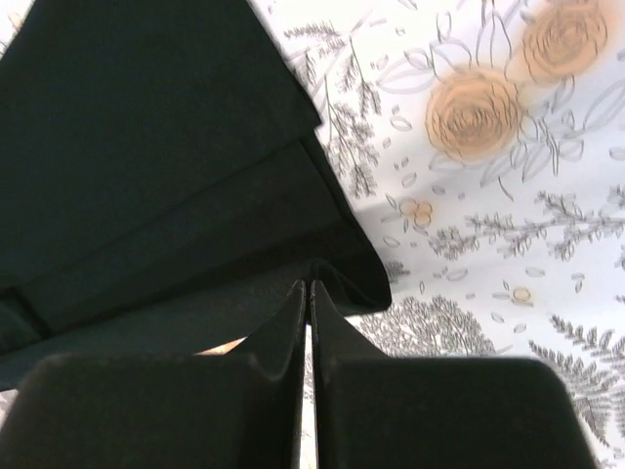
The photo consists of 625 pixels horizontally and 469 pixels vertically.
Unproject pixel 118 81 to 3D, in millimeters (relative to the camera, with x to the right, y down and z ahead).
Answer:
(-120, -97, 234)

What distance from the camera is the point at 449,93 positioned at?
167 mm

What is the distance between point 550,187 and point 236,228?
17.4cm

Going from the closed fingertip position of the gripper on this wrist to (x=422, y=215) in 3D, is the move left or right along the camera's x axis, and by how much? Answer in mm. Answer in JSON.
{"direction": "right", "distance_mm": 57}

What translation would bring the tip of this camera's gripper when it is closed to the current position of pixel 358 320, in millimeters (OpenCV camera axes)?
(30, 33, 93)

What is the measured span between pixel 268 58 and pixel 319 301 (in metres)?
0.134

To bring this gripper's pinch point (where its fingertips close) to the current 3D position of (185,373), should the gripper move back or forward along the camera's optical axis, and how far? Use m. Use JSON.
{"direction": "back", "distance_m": 0.116}

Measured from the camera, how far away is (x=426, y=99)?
0.171m

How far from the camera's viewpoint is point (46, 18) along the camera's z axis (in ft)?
0.766

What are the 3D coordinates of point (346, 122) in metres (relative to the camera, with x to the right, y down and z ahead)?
(0.017, -0.058, 0.190)

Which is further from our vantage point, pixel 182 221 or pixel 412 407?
pixel 182 221

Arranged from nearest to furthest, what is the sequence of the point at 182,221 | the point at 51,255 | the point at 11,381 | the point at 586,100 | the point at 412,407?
the point at 412,407 → the point at 586,100 → the point at 182,221 → the point at 51,255 → the point at 11,381

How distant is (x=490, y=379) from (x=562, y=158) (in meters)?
0.163

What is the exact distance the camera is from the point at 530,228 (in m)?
0.177

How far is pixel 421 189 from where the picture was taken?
0.623 ft

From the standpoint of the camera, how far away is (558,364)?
0.662ft

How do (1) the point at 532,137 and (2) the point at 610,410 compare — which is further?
(2) the point at 610,410

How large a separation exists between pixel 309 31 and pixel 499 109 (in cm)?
9.3

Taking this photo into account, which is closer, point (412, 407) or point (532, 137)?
point (412, 407)

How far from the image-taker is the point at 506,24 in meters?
0.148

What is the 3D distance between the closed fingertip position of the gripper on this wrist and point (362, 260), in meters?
0.075

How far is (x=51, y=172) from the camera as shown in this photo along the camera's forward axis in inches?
11.75

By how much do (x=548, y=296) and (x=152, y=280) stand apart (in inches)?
10.74

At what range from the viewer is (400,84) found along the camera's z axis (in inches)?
6.80

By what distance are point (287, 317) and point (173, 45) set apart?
0.586 ft

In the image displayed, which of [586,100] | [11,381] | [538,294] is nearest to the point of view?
[586,100]

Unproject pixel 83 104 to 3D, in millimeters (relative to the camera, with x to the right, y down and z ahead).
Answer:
(-153, -90, 254)
